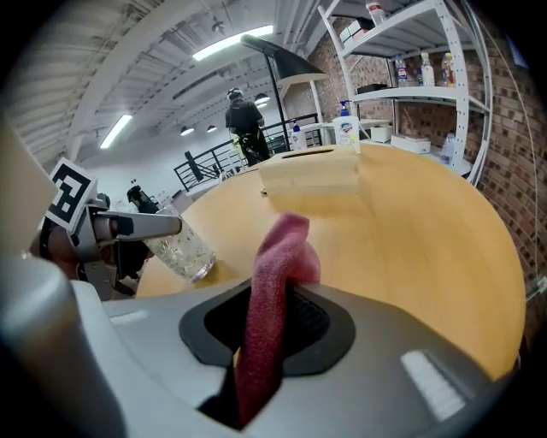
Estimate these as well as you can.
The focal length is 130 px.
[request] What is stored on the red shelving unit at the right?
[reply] The shelving unit is white or light grey, not red, and it holds bottles and other items.
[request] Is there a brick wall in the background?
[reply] Yes, behind the shelves
[request] Can you estimate how far the pink cloth located at [272, 281] is from the spot at pixel [308, 142]? Answer in inches. Leave out the unit.
[reply] 139
[request] From where this photo was taken, how far away is the pink cloth located at [272, 281]? Answer in inches. Leave out the unit.
[reply] 3
[request] The dispenser located at [346, 131] — depth? Answer in inches. Leave out the unit.
[reply] 15
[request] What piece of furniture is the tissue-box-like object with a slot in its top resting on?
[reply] The wooden table
